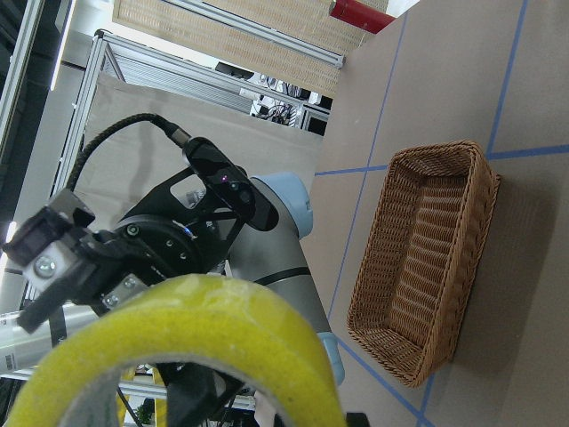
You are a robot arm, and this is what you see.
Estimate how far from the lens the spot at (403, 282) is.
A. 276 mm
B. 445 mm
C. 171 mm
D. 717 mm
D.
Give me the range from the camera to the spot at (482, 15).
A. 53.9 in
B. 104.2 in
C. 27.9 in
C.
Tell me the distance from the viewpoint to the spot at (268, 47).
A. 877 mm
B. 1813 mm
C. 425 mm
B.
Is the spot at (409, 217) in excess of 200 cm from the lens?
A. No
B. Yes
A.
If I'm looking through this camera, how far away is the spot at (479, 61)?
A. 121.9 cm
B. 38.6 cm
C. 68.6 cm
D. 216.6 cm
C.
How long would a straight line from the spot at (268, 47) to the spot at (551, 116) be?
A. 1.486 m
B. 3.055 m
A.
